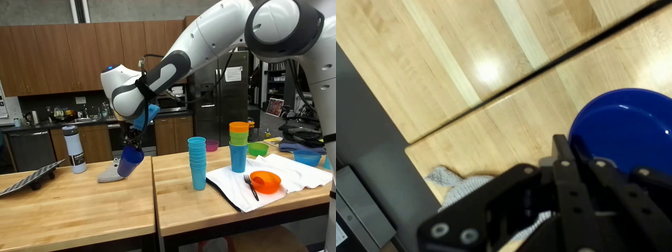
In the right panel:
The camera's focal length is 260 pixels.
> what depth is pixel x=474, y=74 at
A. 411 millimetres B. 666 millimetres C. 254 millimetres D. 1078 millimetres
A
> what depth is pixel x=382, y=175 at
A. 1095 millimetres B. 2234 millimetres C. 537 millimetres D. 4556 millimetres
B
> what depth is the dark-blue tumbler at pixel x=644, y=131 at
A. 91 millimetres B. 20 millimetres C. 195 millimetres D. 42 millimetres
C
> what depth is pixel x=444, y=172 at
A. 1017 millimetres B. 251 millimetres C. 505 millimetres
C
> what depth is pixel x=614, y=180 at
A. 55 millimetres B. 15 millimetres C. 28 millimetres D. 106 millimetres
D
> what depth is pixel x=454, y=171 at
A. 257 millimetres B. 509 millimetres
B
